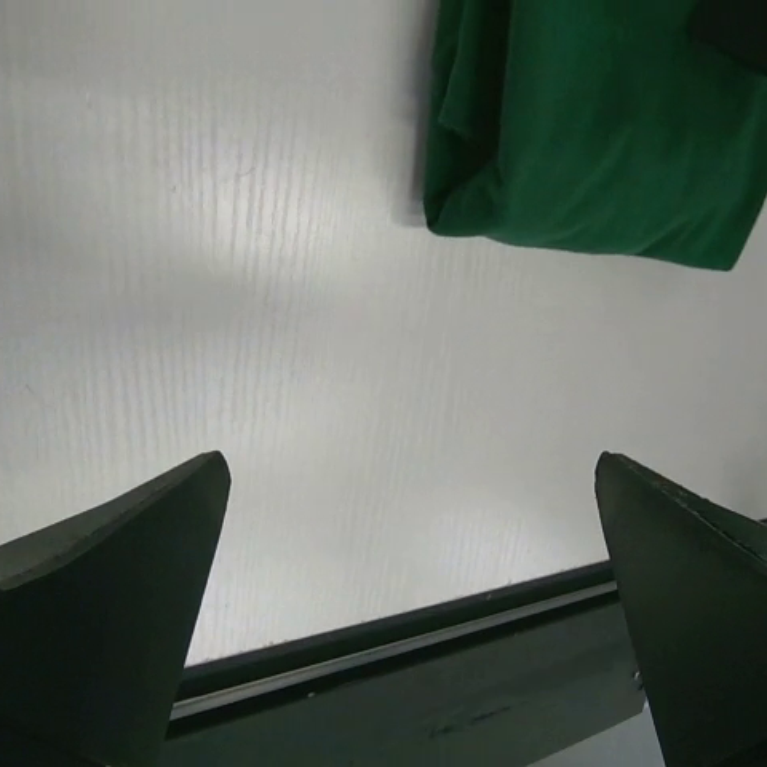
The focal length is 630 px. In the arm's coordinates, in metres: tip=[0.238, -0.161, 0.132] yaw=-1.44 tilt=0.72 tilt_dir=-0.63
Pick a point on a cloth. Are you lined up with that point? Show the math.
Cloth: pixel (592, 131)
Spot straight below the gripper: (251, 334)
Gap right in the image ≈ 0.123 m
Gap up in the image ≈ 0.075 m
Image right, in the arm's axes = (cos(yaw), sin(yaw)) = (cos(-1.44), sin(-1.44)) = (0.130, -0.991)
Image up, in the arm's axes = (-sin(yaw), cos(yaw)) = (0.991, 0.130)
Move = gap right × image right + gap up × image up = 0.123 × (0.130, -0.991) + 0.075 × (0.991, 0.130) = (0.090, -0.112) m
Target = tip + move = (0.238, -0.161) + (0.090, -0.112) = (0.328, -0.273) m
Distance to move = √(0.090² + (-0.112)²) = 0.144 m
Lined up (within 0.02 m)? 0.144 ≥ 0.02, so no
